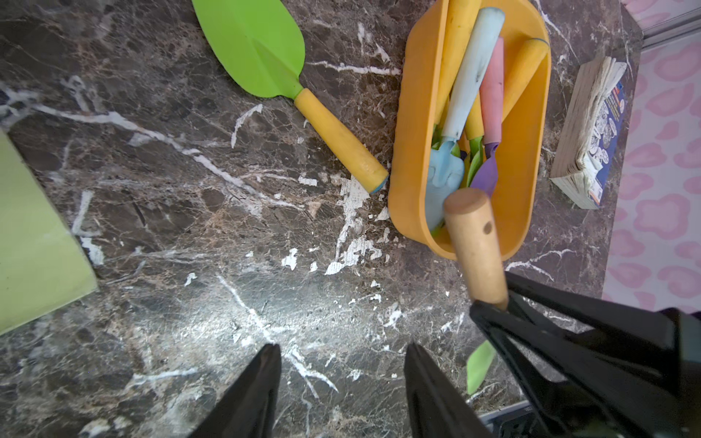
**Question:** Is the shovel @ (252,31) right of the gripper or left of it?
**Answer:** Left

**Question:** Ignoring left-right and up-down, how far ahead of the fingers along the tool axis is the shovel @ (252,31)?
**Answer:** 0.170 meters

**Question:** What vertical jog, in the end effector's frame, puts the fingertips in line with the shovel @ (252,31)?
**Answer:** Up 0.124 meters

